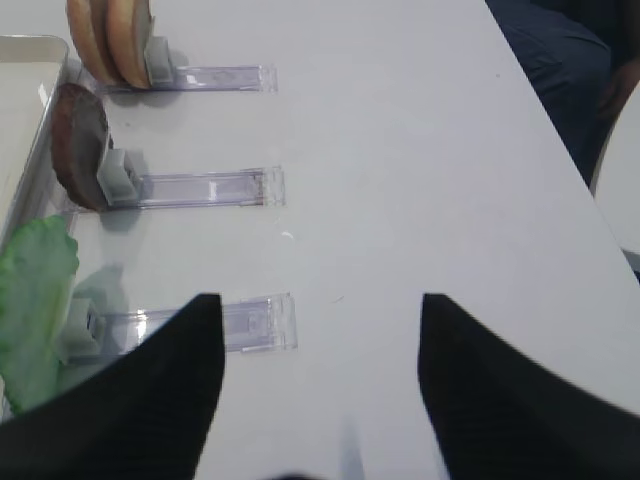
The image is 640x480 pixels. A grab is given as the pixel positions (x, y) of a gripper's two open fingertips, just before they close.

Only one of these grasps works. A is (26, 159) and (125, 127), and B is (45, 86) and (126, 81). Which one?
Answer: A

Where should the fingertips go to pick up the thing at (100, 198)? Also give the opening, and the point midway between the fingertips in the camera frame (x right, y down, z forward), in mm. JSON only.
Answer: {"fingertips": [[34, 138], [123, 131]], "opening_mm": 59, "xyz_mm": [-173, -64, 349]}

